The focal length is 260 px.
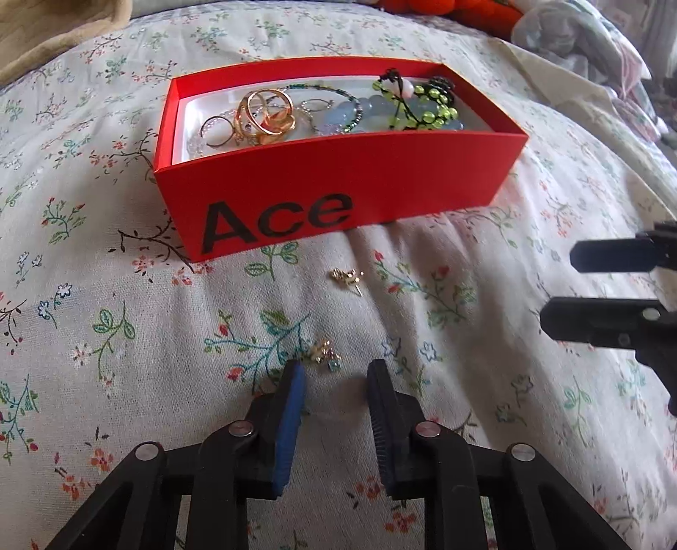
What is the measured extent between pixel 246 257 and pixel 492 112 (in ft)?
0.534

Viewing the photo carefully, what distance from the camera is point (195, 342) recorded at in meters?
0.114

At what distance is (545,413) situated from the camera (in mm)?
106

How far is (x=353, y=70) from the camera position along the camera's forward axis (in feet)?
0.529

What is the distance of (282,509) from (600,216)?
328mm

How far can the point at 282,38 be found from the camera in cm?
30.3

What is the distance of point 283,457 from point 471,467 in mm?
48

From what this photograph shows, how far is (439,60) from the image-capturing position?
0.364m

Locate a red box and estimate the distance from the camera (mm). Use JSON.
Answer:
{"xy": [381, 169], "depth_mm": 126}

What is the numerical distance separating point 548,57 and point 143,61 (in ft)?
2.514

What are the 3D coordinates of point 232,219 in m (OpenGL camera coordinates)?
(-0.045, 0.028, -0.123)

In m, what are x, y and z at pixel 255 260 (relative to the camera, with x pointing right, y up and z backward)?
(-0.039, 0.011, -0.141)

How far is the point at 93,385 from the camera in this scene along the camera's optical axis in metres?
0.093

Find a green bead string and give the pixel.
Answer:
(427,116)

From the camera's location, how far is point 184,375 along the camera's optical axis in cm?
10.7

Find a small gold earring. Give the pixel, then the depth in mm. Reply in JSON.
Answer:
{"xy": [347, 277], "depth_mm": 142}

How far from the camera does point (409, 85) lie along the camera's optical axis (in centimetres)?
14.2

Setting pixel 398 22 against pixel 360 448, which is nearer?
pixel 360 448

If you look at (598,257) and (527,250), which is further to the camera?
(527,250)

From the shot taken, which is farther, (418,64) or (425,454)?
(418,64)
